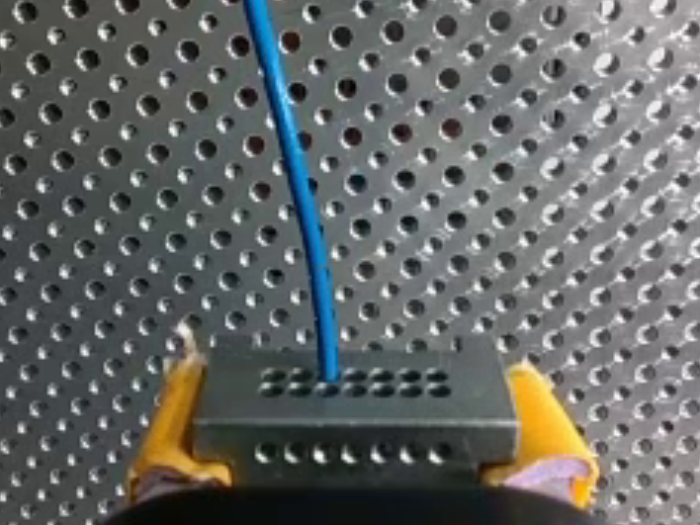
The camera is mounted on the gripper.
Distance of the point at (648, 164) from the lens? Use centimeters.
36.2 centimeters
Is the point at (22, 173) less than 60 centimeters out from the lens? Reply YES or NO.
YES
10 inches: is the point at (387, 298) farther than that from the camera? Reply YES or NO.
YES
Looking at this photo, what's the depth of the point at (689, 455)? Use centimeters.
42.1 centimeters
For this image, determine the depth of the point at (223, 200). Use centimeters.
37.5 centimeters
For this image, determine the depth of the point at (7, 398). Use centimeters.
42.3 centimeters
